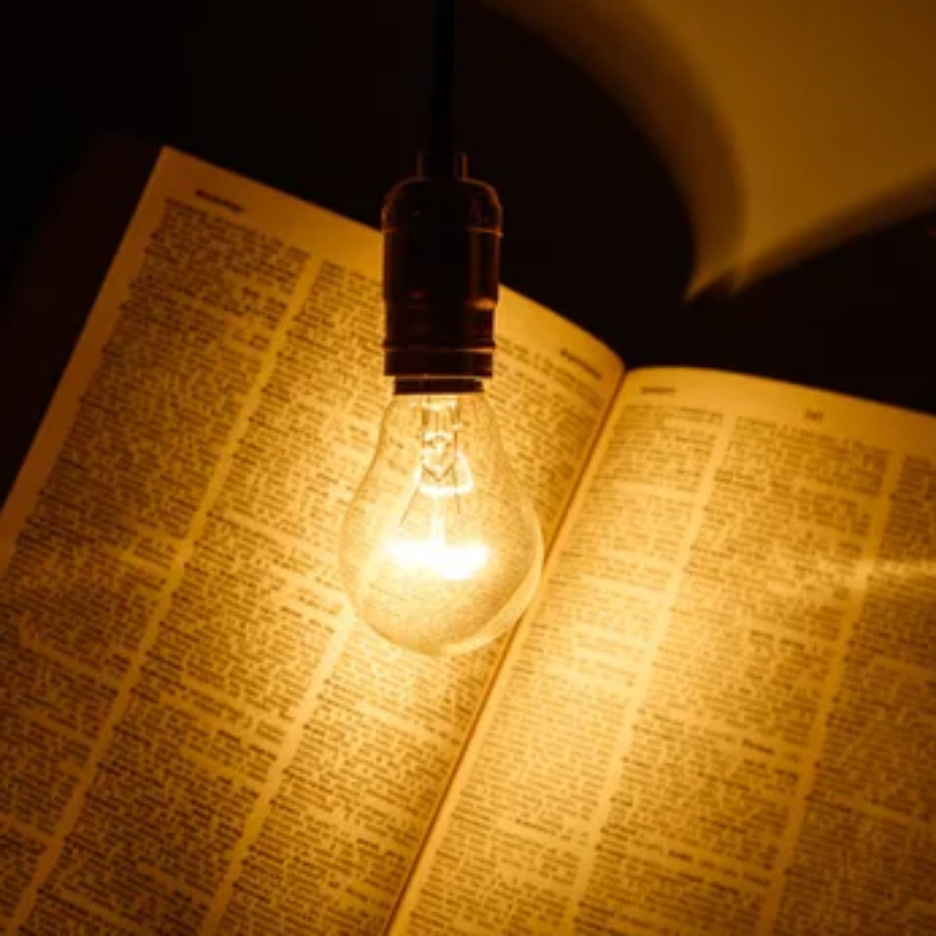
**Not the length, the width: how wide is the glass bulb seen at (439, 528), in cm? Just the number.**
6.1

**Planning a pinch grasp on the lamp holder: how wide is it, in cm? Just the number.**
3.1

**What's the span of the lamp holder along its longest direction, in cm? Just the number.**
6.6

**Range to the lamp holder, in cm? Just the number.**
49.9

